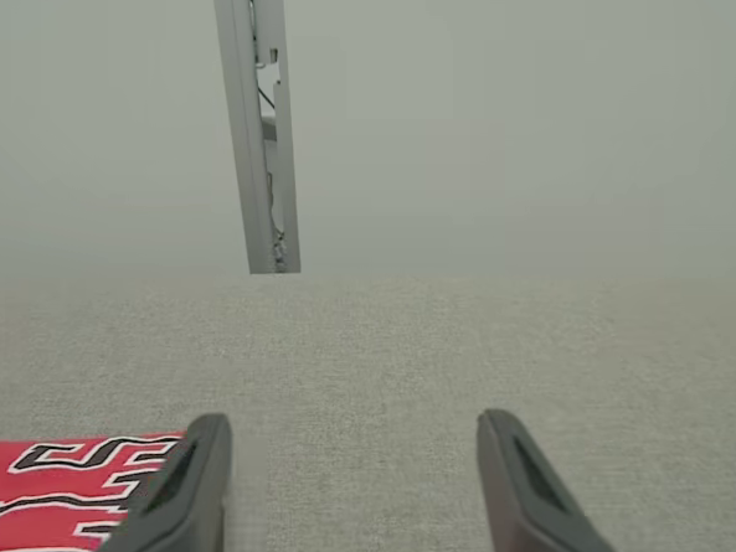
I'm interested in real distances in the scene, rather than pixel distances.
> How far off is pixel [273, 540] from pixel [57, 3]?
I get 25.1 inches.
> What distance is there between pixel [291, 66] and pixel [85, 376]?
roughly 18.6 inches
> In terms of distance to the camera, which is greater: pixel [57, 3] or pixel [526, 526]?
I think pixel [57, 3].
